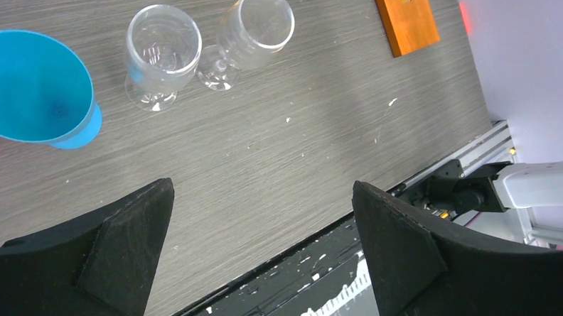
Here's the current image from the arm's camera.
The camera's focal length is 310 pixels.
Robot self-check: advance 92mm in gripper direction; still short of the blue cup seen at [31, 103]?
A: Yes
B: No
A
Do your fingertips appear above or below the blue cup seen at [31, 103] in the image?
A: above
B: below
B
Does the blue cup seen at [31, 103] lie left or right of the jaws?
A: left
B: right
A
